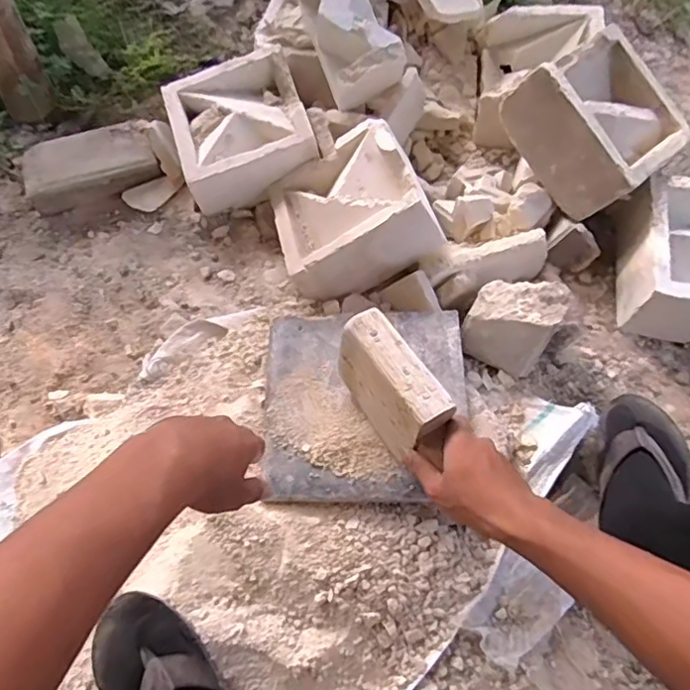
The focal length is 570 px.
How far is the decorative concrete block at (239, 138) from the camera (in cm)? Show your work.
Edge pixels: (208, 68), (261, 201)
Real size ≈ 22.3 cm
Apparent size = √((261 - 208)² + (201 - 68)²) = 143 px
Distance = focal length × real size / apparent size = 570 × 22.3 / 143 = 88.9 cm
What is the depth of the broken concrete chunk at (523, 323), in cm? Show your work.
Edge pixels: (557, 280), (506, 373)
Real size ≈ 14.0 cm
Apparent size = √((557 - 506)² + (373 - 280)²) = 106 px
Distance = focal length × real size / apparent size = 570 × 14.0 / 106 = 75.3 cm
